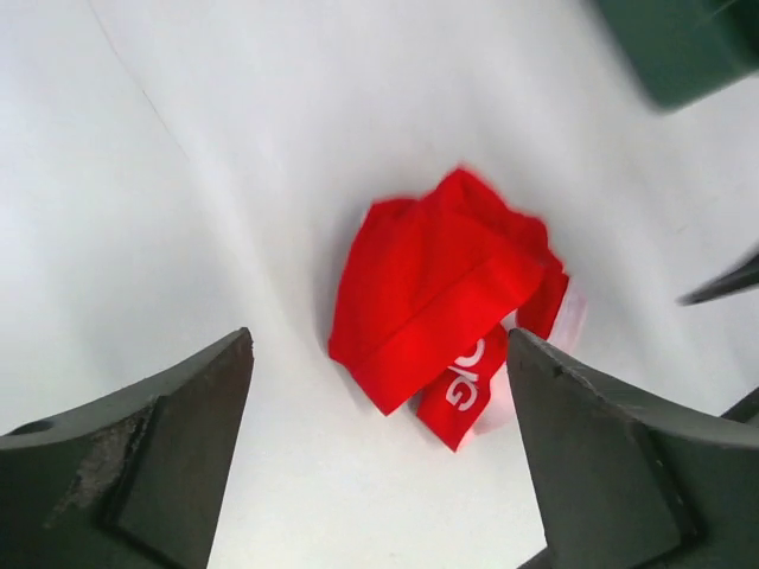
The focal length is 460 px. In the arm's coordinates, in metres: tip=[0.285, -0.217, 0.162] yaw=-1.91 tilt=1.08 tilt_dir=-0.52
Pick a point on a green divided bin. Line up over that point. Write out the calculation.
Green divided bin: pixel (686, 48)
Where the gripper would land: (304, 355)
Error right in the picture ≈ 0.297 m
Error up in the picture ≈ 0.248 m
Picture right, in the arm's axes = (cos(yaw), sin(yaw)) = (cos(-1.91), sin(-1.91)) = (-0.333, -0.943)
Picture up, in the arm's axes = (-sin(yaw), cos(yaw)) = (0.943, -0.333)
Move = error right * picture right + error up * picture up = 0.297 * (-0.333, -0.943) + 0.248 * (0.943, -0.333) = (0.135, -0.363) m
New position = tip + move = (0.285, -0.217) + (0.135, -0.363) = (0.420, -0.580) m
Distance to move = sqrt(0.135^2 + (-0.363)^2) = 0.387 m
Already lined up (within 0.02 m)? 0.387 >= 0.02, so no
